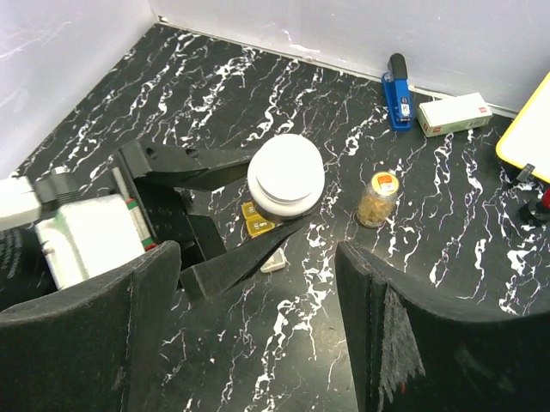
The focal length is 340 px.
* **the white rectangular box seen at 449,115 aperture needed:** 63 millimeters
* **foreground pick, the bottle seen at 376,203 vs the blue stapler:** the bottle
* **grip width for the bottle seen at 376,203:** 46 millimeters
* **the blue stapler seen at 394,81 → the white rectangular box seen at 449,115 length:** 120 millimeters
